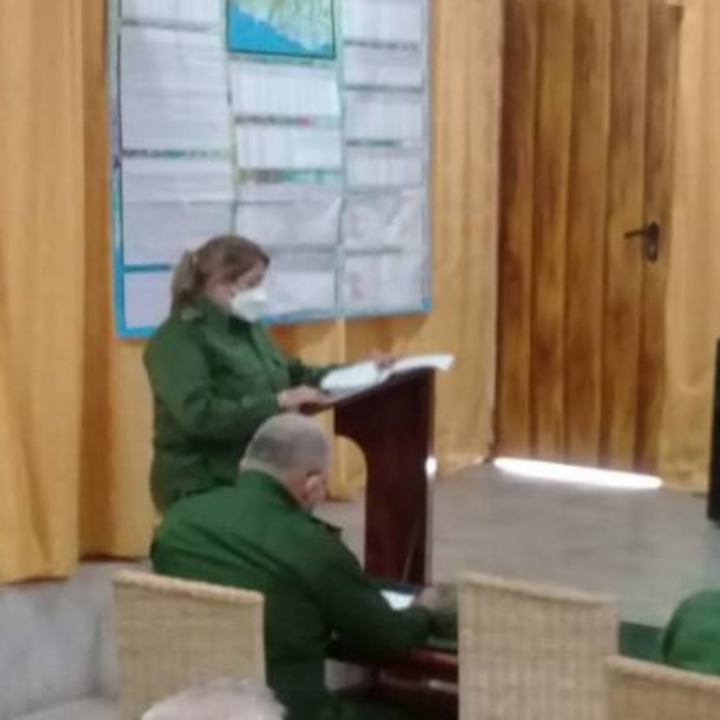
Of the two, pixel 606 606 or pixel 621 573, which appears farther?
pixel 621 573

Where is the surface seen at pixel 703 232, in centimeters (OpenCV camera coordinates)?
(137, -51, 808)

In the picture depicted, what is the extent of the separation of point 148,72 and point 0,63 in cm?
69

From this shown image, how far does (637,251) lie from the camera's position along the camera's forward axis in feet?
27.5

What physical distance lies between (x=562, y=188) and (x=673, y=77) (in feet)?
2.18

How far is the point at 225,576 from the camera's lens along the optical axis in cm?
408

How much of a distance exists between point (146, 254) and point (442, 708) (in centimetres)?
257

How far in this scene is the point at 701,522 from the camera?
294 inches

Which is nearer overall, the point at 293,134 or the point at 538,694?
the point at 538,694

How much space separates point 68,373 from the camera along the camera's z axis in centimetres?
619

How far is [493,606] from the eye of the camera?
12.7 feet

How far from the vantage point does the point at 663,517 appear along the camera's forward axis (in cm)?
757

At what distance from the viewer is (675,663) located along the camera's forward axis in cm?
352

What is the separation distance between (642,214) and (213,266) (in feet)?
11.3

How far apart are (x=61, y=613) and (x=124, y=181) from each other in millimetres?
1387

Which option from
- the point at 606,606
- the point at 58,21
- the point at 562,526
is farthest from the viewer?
the point at 562,526

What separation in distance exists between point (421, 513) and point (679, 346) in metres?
3.03

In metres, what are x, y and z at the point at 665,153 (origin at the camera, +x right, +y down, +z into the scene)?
(1.25, -0.84, 8.28)

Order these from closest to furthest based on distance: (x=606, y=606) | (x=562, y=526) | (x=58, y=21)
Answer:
(x=606, y=606), (x=58, y=21), (x=562, y=526)

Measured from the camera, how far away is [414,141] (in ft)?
25.9

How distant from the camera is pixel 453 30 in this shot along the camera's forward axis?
811 cm

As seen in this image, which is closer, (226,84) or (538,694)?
(538,694)

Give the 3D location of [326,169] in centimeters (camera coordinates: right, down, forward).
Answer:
(-12, -68, 736)
